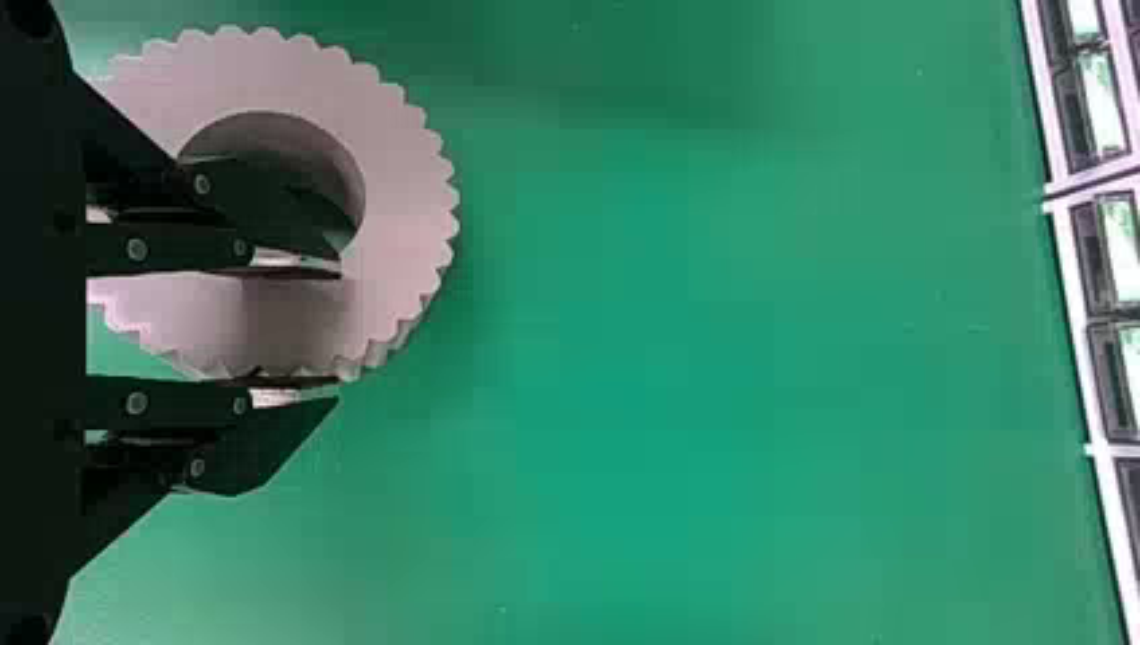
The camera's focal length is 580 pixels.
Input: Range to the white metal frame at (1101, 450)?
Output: 36.0 centimeters
